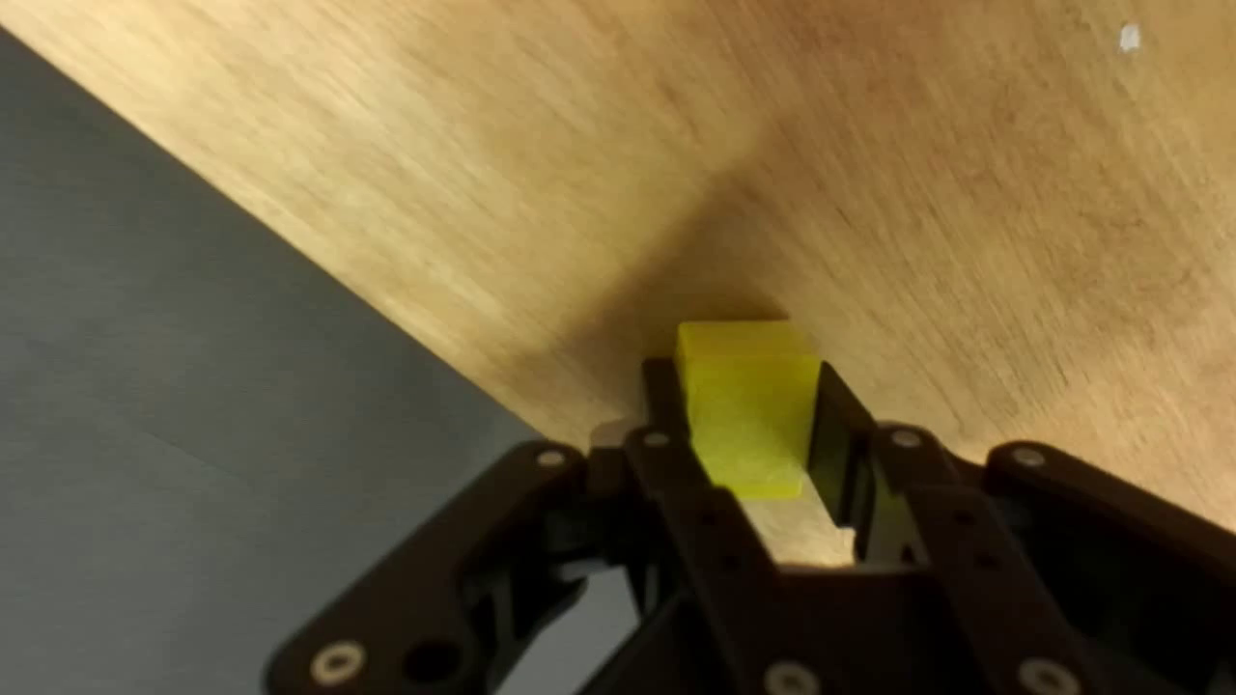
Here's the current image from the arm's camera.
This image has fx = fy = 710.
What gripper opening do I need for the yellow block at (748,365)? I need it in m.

About 0.027 meters.

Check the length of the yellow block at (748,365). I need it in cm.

About 3.9 centimeters.

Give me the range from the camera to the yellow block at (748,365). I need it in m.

About 0.144 meters.

